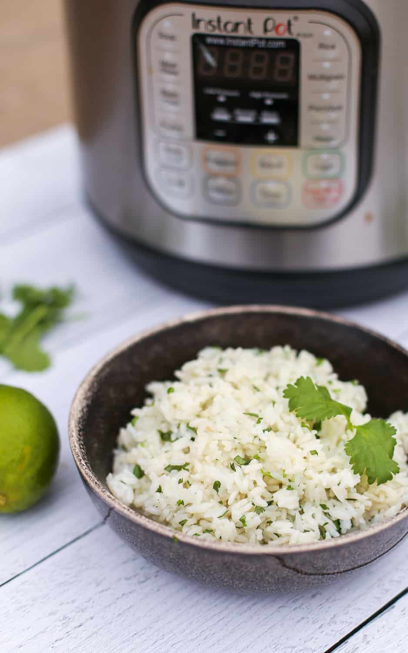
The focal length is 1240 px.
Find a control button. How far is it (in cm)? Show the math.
Pixel: (322, 193)
Edge pixels: (302, 198), (343, 189)
Size in pixels = sqrt((343 - 302)^2 + (198 - 189)^2) = 42 px
Real size ≈ 2.2 cm
Distance from the camera = focal length * real size / size in pixels = 1240 * 2.2 / 42 = 65.0 cm
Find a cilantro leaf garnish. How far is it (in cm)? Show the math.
Pixel: (366, 435)
Edge pixels: (294, 385), (397, 472)
Size in pixels = sqrt((397 - 294)^2 + (472 - 385)^2) = 135 px
Real size ≈ 5.9 cm
Distance from the camera = focal length * real size / size in pixels = 1240 * 5.9 / 135 = 54.2 cm
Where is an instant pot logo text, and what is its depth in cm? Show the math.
Pixel: (241, 25)
Edge pixels: (192, 23), (292, 31)
Size in pixels = sqrt((292 - 192)^2 + (31 - 23)^2) = 100 px
Real size ≈ 4.9 cm
Distance from the camera = focal length * real size / size in pixels = 1240 * 4.9 / 100 = 60.8 cm
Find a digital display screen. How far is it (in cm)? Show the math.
Pixel: (246, 90)
Edge pixels: (203, 34), (290, 145)
Size in pixels = sqrt((290 - 203)^2 + (145 - 34)^2) = 141 px
Real size ≈ 7.2 cm
Distance from the camera = focal length * real size / size in pixels = 1240 * 7.2 / 141 = 63.3 cm
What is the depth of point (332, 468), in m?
0.541
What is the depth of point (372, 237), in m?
0.674
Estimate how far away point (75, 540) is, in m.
0.586
